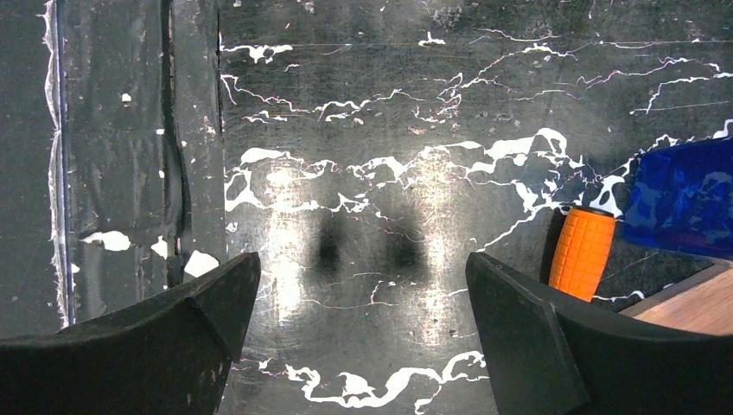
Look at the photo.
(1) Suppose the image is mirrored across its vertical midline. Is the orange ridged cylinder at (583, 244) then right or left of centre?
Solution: Left
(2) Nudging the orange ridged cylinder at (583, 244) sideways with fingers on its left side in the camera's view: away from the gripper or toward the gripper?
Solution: Away from the gripper
